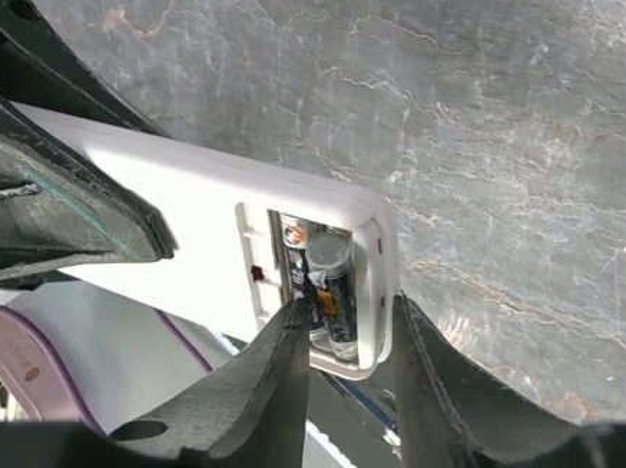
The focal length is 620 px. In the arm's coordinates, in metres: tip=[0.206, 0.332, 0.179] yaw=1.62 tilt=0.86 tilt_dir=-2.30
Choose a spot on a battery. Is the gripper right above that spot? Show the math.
Battery: at (330, 256)
Going straight down, the gripper lands at: (349, 311)
Gap right in the picture: about 0.002 m
Gap up in the picture: about 0.018 m
Picture right, in the arm's axes = (cos(yaw), sin(yaw)) = (cos(1.62), sin(1.62)) = (-0.049, 0.999)
Picture up, in the arm's axes = (-sin(yaw), cos(yaw)) = (-0.999, -0.049)
Move = gap right * picture right + gap up * picture up = 0.002 * (-0.049, 0.999) + 0.018 * (-0.999, -0.049) = (-0.018, 0.001) m
New position = tip + move = (0.206, 0.332) + (-0.018, 0.001) = (0.188, 0.333) m
Length of the move = sqrt((-0.018)^2 + 0.001^2) = 0.018 m
Lined up (within 0.02 m)? 0.018 < 0.02, so yes
